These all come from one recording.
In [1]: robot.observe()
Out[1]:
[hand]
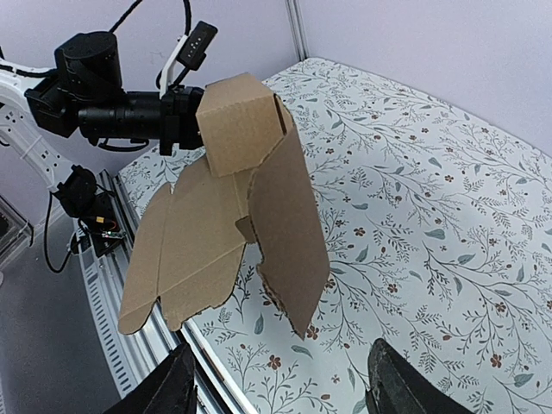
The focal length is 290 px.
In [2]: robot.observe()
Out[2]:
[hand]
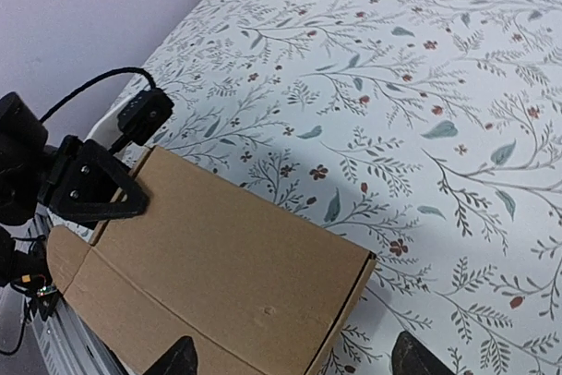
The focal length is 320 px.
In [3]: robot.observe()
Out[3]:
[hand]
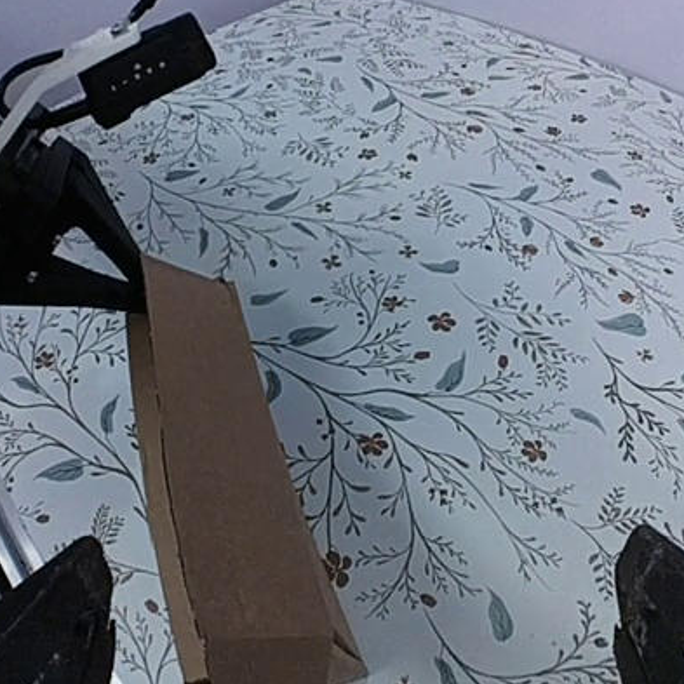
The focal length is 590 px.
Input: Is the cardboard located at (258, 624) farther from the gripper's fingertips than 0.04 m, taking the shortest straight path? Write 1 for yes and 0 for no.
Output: 1
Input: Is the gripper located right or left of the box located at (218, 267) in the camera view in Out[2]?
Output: Right
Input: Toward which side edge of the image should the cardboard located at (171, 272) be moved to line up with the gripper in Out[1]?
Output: Right
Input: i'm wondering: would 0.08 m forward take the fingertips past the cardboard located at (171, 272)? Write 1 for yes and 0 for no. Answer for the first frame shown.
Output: 0
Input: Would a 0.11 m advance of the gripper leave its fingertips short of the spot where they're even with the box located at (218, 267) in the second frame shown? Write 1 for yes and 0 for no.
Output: 0
